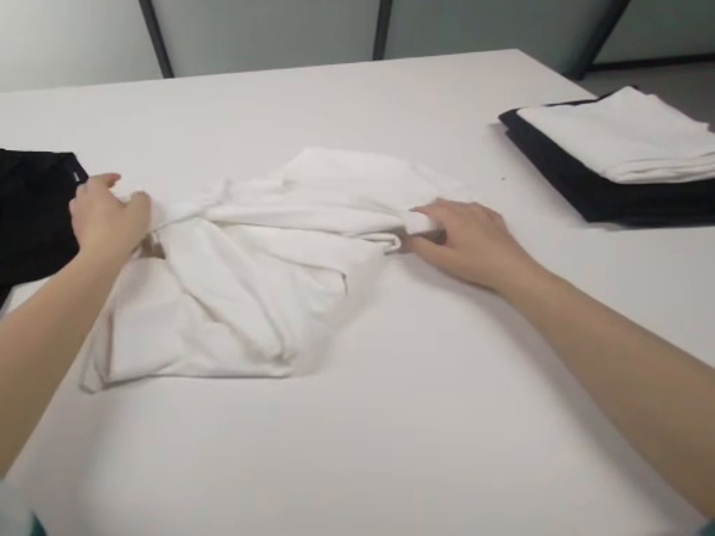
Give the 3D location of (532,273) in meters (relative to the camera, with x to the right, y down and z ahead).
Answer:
(0.145, 0.000, 0.445)

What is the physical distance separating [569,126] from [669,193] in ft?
0.48

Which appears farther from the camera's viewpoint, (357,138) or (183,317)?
(357,138)

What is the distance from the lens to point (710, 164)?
522 mm

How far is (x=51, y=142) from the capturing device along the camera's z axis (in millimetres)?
593

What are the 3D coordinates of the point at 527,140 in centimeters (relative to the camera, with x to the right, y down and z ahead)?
(22.1, -22.8, 62.4)

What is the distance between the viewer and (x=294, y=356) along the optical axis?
15.33 inches

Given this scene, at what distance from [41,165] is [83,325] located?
420 mm

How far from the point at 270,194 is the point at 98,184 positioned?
0.20 meters

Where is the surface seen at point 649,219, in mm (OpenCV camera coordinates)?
(309, -80, 576)

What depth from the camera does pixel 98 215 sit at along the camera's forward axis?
374 mm

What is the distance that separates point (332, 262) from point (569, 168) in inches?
13.08

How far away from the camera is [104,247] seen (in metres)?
0.37

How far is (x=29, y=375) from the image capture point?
0.966ft

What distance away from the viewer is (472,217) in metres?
0.49

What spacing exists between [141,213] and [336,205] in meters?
0.22

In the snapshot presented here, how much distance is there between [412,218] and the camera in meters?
0.49

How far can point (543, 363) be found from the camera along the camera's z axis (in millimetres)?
445

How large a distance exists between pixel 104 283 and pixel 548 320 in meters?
0.37
